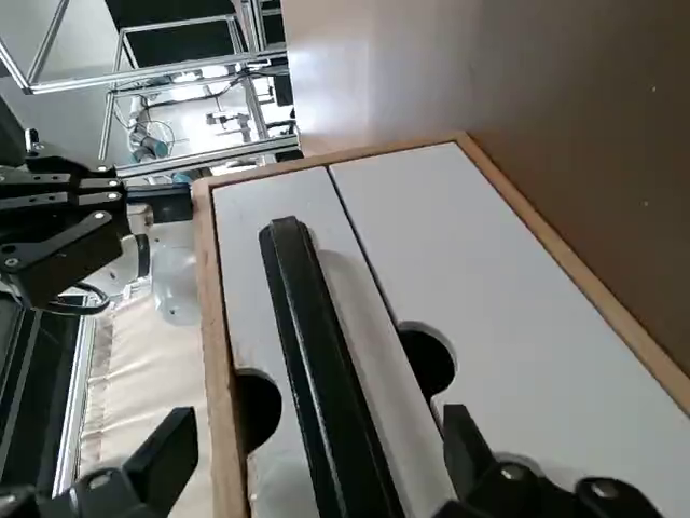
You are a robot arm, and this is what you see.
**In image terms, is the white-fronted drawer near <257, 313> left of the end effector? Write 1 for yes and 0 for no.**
1

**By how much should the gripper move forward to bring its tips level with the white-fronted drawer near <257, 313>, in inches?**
2.4 in

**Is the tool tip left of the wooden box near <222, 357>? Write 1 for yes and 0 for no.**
0

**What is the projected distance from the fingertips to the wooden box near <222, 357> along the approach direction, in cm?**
4.3 cm

